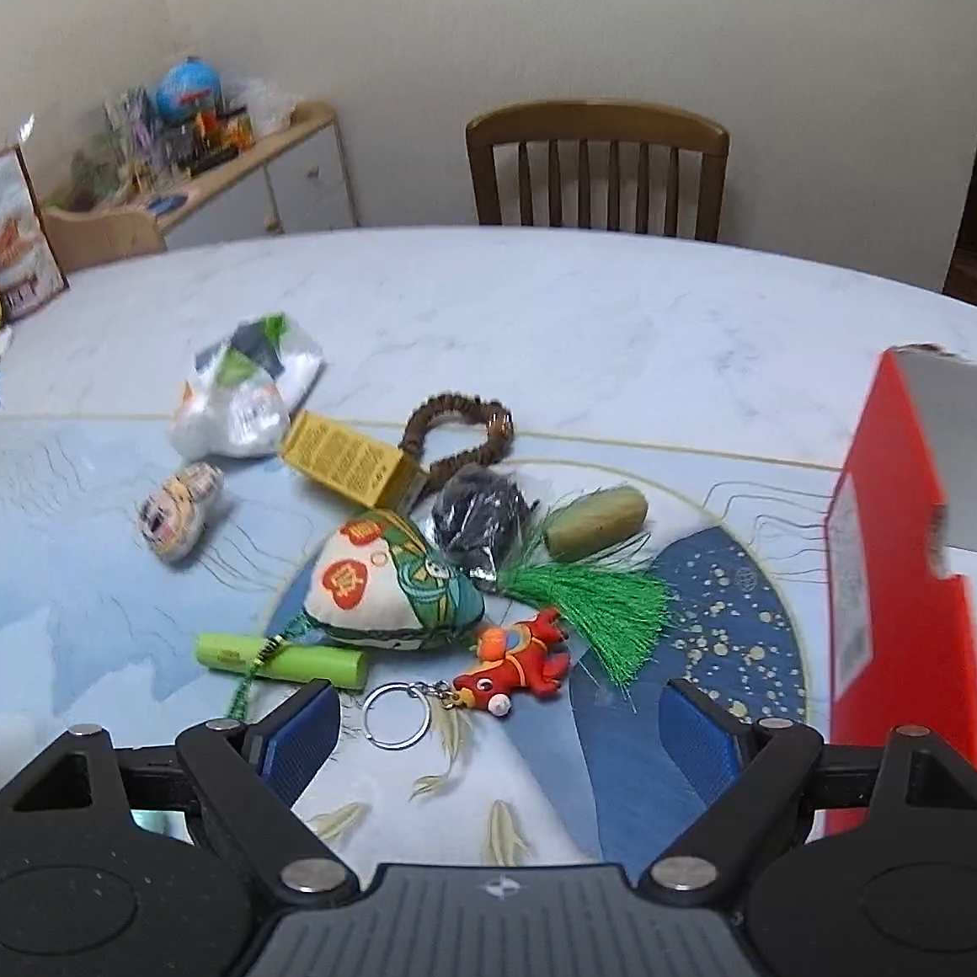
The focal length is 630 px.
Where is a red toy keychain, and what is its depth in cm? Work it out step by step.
Location: (517, 659)
Edges: (454, 687), (550, 652)
Apparent size = √((550 - 454)² + (687 - 652)²) = 102 px
Actual size ≈ 4.1 cm
Distance from the camera = focal length × actual size / apparent size = 630 × 4.1 / 102 = 25.3 cm
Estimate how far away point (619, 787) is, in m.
0.22
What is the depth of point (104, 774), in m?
0.07
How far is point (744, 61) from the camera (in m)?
0.82
